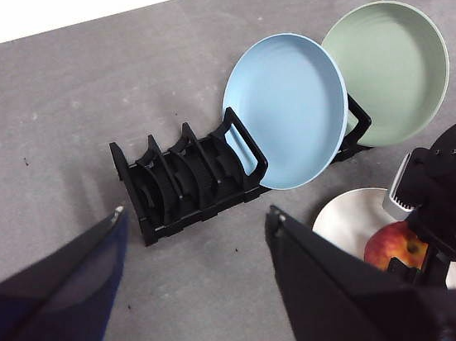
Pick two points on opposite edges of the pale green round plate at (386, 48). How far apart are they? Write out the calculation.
Real size ~ 19.1 cm
Edge pixels: (368, 3), (416, 132)
Size in pixels = sqrt((416 - 368)**2 + (132 - 3)**2) = 138 px
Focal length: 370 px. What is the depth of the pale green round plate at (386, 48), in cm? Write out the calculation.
Distance = focal length * real size / size in pixels = 370 * 19.1 / 138 = 51.2 cm
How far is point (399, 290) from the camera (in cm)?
6.7
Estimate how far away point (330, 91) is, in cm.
44.7
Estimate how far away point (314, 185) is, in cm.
54.8
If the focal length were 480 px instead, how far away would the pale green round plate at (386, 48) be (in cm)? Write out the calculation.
Distance = focal length * real size / size in pixels = 480 * 19.1 / 138 = 66.4 cm
